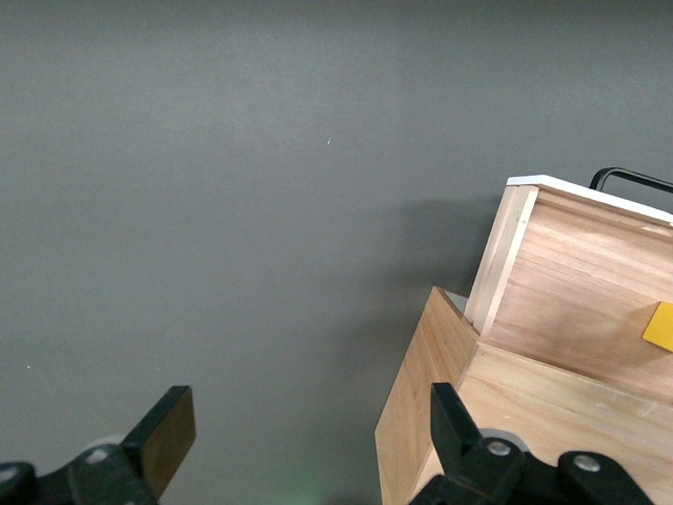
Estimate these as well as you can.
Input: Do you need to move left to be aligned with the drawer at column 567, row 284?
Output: No
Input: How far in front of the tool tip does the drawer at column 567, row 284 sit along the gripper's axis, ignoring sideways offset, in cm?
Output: 30.3 cm
